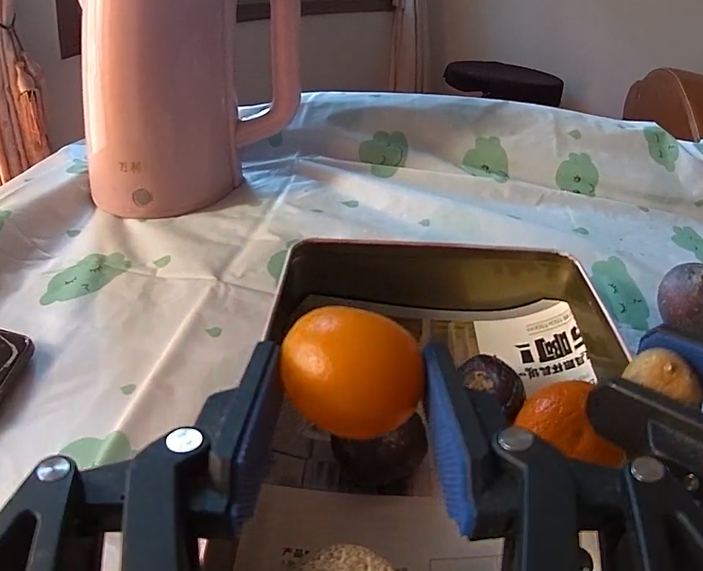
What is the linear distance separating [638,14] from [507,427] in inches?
103.72

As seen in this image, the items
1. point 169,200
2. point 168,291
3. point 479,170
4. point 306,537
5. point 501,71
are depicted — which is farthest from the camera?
point 501,71

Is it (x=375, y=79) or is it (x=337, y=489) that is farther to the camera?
(x=375, y=79)

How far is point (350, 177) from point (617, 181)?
26.2cm

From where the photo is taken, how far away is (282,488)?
0.162m

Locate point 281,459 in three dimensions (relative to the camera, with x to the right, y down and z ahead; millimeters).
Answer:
(-28, 71, 172)

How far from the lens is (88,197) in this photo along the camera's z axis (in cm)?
34.6

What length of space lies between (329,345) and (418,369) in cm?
2.3

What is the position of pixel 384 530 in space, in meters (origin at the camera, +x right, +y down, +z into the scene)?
(0.012, 0.091, 0.149)

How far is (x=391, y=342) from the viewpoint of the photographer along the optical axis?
11.0cm

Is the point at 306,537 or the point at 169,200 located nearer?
the point at 306,537

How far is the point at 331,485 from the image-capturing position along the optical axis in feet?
0.538

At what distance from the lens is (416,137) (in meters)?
0.404

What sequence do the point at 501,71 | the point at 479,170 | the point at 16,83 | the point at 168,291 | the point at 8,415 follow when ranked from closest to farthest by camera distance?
1. the point at 8,415
2. the point at 168,291
3. the point at 479,170
4. the point at 16,83
5. the point at 501,71

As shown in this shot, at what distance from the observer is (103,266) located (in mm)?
276

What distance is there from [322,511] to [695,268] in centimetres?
24.3

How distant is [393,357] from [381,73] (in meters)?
2.304

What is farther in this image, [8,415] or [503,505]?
[8,415]

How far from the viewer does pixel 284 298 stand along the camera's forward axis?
20.6 cm

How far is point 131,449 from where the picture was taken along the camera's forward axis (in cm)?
16.7

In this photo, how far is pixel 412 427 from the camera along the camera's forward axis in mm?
161

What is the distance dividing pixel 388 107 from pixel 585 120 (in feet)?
0.692

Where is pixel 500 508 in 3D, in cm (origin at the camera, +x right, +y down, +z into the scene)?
(2.6, 3.9, 6.9)
